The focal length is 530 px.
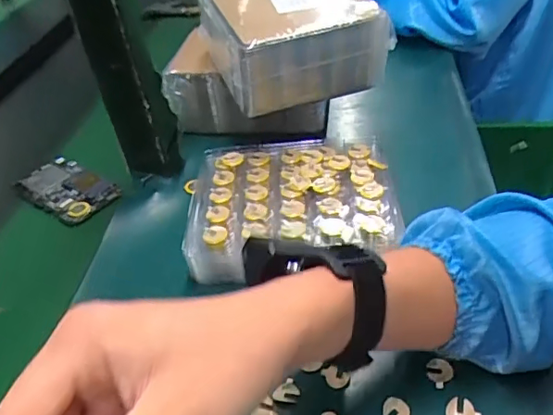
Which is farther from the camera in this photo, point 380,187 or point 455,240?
point 380,187

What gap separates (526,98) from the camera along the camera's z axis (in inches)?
38.70

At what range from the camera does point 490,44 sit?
773 mm

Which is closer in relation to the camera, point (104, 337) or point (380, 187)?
point (104, 337)

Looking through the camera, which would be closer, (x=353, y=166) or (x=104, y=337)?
(x=104, y=337)

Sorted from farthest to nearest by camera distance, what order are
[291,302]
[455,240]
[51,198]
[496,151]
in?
1. [496,151]
2. [51,198]
3. [455,240]
4. [291,302]

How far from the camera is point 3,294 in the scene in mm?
597

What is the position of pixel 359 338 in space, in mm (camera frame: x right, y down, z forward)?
(45, 71, 285)

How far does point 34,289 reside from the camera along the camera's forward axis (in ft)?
2.000

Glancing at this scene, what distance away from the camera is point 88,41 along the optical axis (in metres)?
0.452

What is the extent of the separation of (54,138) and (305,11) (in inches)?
25.76

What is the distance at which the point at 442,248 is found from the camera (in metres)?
0.312

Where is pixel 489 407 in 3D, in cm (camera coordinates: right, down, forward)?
(13.4, 12.5, 33.0)

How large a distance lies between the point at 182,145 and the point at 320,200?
210 mm

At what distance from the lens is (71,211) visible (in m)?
0.542

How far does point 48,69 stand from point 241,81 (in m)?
0.520

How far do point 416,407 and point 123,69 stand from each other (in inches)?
14.06

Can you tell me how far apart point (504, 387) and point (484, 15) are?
534 millimetres

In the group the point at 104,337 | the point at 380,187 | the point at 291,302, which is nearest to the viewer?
the point at 104,337

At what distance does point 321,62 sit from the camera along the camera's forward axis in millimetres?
464

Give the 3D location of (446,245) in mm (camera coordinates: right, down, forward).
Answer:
(101, 23, 312)

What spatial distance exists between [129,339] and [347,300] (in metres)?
0.109

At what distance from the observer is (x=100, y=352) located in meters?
0.218
